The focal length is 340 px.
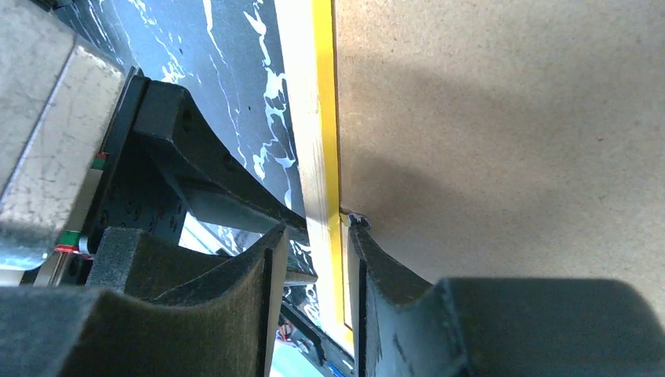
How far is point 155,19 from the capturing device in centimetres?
20.1

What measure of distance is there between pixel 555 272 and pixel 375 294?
6.0 cm

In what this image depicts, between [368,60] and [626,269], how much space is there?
0.088 metres

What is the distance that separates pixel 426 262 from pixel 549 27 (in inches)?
3.57

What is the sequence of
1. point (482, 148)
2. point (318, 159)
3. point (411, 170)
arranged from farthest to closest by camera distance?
1. point (318, 159)
2. point (411, 170)
3. point (482, 148)

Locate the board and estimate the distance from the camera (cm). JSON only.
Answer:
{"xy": [510, 118], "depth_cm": 8.3}

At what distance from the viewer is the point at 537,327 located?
0.031 meters

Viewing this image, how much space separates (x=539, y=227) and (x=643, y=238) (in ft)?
0.070

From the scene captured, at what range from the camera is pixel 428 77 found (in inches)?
3.66

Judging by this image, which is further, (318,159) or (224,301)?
(318,159)

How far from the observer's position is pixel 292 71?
0.125 meters

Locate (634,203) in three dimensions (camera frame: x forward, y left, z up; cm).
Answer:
(7.4, -6.6, -0.2)

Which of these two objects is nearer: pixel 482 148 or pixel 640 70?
pixel 640 70

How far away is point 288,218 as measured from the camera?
17.8 centimetres

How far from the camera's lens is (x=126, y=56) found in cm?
27.9

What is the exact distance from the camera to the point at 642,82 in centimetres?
6.3

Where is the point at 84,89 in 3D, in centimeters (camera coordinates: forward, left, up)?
(5.8, 4.3, 1.8)

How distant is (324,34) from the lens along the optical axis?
108 millimetres
